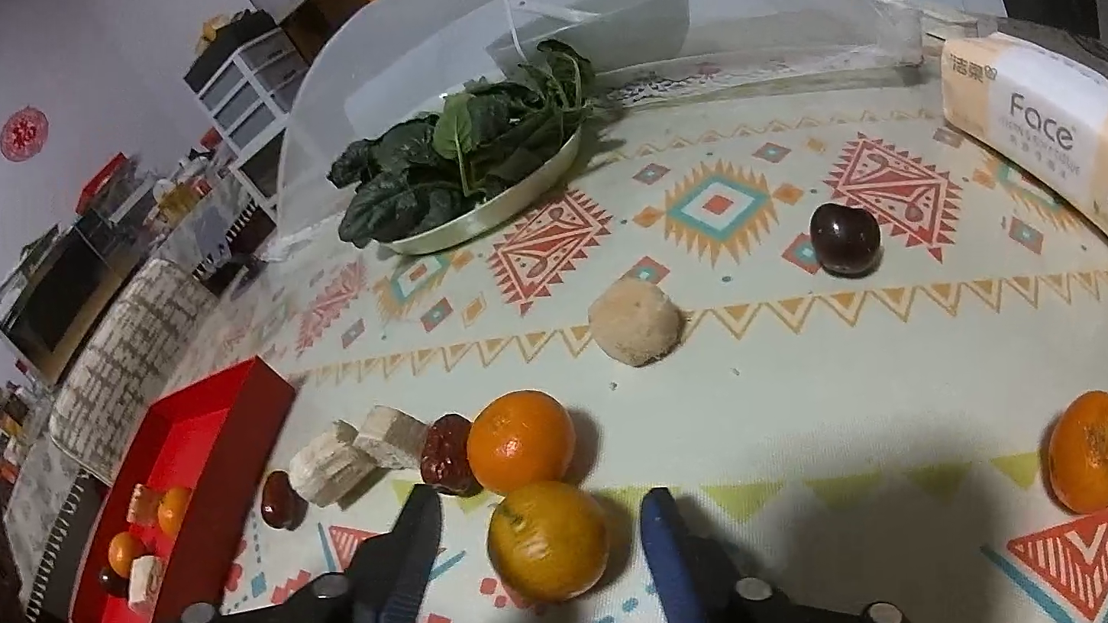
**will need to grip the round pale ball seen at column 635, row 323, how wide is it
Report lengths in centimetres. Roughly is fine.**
3 cm

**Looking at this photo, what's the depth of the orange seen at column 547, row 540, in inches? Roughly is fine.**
4 in

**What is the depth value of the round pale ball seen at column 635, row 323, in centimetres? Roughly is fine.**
16 cm

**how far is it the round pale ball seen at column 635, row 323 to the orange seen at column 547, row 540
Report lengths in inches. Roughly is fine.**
3 in

